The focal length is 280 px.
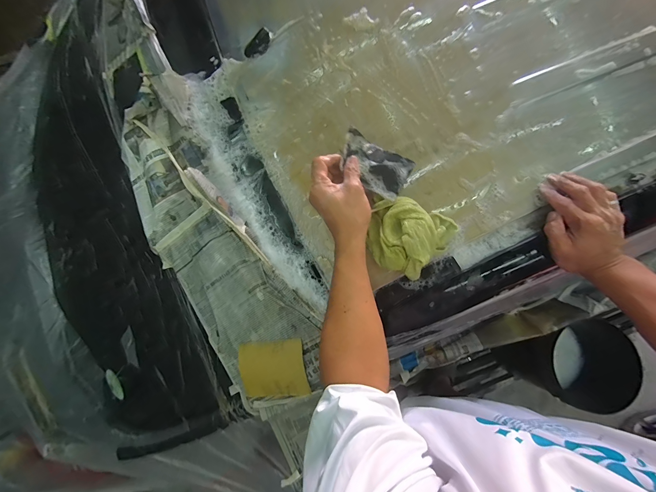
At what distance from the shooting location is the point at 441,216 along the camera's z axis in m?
0.459

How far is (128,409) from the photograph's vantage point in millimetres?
732

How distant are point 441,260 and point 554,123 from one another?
0.287 metres

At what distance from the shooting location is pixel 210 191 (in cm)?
50.7

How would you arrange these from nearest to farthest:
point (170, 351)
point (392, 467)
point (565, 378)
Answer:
point (392, 467) < point (170, 351) < point (565, 378)

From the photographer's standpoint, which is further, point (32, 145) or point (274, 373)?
point (32, 145)

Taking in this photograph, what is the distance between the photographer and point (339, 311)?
35.7 centimetres

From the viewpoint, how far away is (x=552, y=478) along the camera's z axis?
0.659ft

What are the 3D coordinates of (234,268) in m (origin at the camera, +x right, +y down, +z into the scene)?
(-0.186, 0.045, 0.551)

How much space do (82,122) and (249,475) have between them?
1014 millimetres

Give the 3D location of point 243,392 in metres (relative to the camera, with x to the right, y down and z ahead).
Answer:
(-0.173, 0.300, 0.571)

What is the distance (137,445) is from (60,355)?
0.339 m

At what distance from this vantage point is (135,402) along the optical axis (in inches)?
28.28

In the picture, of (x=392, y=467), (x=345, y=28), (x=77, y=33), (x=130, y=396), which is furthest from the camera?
(x=77, y=33)

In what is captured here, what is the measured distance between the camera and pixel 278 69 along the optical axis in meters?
0.529

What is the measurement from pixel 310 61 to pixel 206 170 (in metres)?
0.289

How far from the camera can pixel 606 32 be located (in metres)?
0.487

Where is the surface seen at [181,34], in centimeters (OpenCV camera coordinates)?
(-32.3, -46.7, 61.4)

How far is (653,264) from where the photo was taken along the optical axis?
0.582m

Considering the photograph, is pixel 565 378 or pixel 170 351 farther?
pixel 565 378

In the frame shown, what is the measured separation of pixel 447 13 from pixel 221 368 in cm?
81.1

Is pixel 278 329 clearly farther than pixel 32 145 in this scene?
No

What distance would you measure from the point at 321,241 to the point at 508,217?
1.018ft
